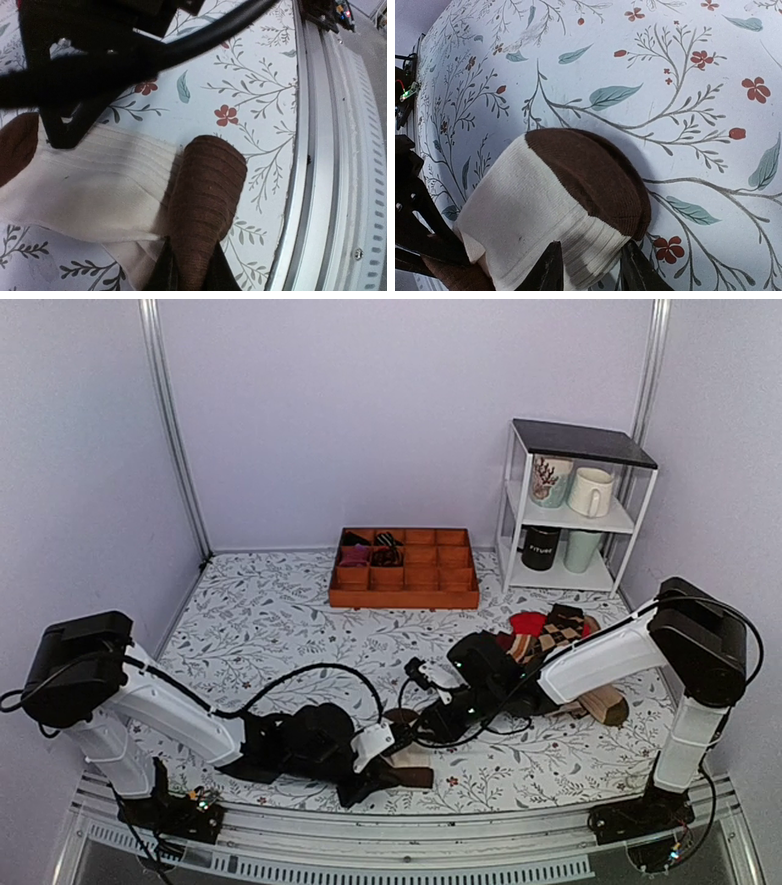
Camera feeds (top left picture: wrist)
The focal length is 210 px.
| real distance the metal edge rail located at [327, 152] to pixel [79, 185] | 0.183 m |
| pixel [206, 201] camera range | 0.088 m |
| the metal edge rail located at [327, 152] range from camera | 0.146 m |
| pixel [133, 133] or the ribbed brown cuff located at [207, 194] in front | the ribbed brown cuff located at [207, 194] |
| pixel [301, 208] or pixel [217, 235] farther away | pixel [301, 208] |
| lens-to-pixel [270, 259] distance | 0.109 m |
